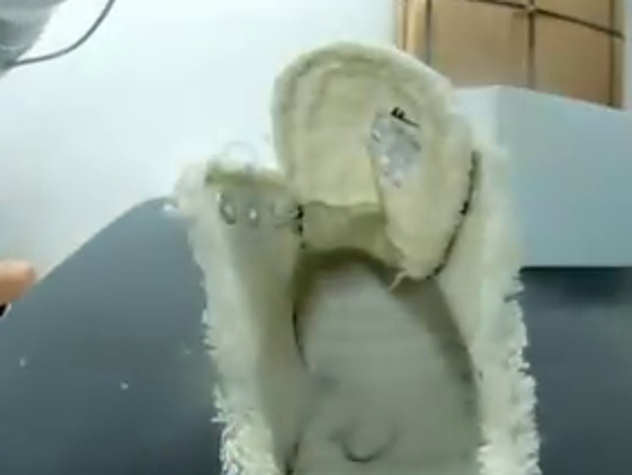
Query: What's the depth of the surface at <628, 236> in this frame (inches)? Digits only.
Result: 14.2
Query: please estimate depth for the surface at <191, 269>
[inches] Digits only.
Result: 14.3
Query: Please tell me the depth of the surface at <523, 444> as seen from the camera. [inches] Digits only.
Result: 3.3
Query: i need the depth for the surface at <366, 28>
[inches] Digits only.
Result: 56.5
Query: The surface at <158, 355> — depth (inches)? Digits only.
Result: 9.0
